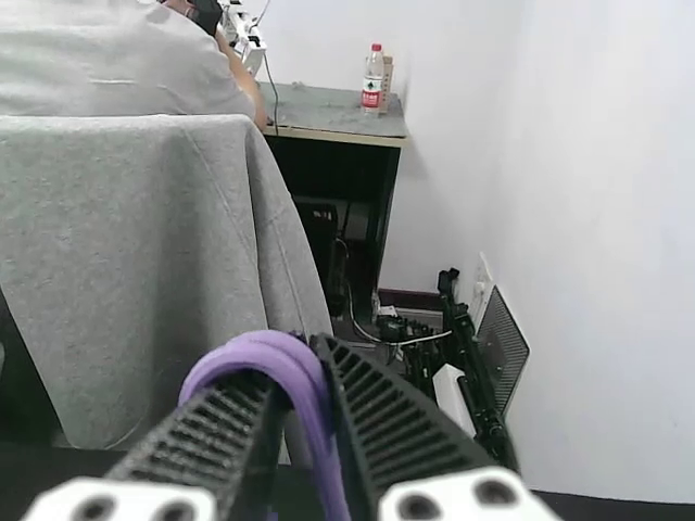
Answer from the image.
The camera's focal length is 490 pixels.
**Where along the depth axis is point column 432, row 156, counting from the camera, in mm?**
approximately 1584 mm

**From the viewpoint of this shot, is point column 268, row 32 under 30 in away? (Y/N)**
N

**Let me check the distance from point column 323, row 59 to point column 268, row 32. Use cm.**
approximately 19.0 cm

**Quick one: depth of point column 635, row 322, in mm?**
approximately 723 mm

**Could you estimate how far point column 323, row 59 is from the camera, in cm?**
approximately 159.5 cm

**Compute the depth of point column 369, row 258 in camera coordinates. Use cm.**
approximately 178.2 cm

